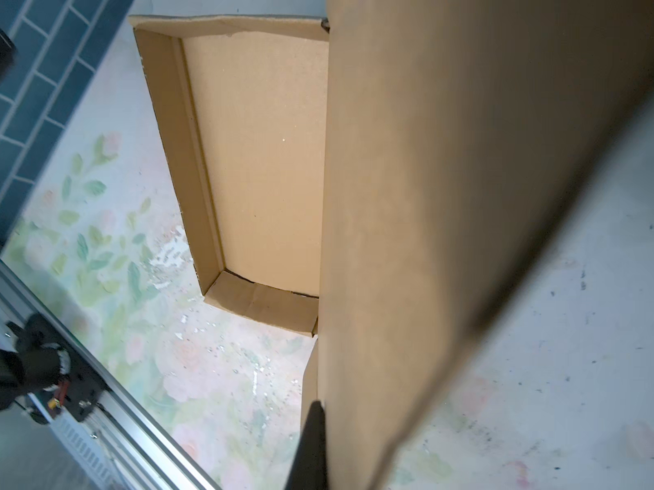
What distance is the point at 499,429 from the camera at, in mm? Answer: Roughly 319 mm.
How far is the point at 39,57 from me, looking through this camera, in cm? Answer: Roughly 51 cm.
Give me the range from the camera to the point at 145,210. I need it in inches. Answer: Roughly 18 in.
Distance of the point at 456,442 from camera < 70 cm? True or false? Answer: True.
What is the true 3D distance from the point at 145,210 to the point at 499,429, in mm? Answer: Roughly 590 mm.
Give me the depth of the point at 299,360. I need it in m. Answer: Roughly 0.38 m.
